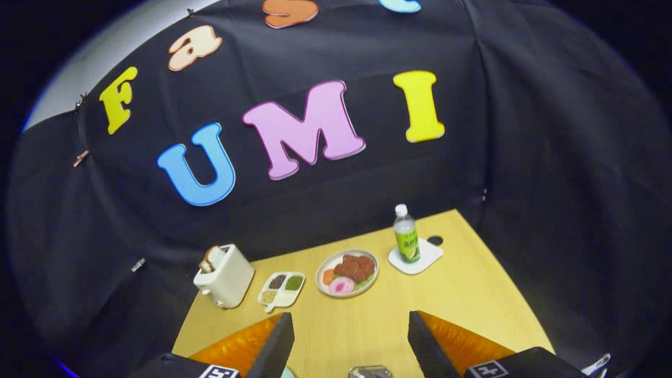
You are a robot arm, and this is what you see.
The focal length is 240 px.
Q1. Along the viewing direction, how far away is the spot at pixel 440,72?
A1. about 72.2 centimeters

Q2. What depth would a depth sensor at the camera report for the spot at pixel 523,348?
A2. about 25.3 centimeters

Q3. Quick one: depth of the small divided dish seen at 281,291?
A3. about 70.7 centimeters

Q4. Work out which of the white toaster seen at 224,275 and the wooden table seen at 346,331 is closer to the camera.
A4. the wooden table

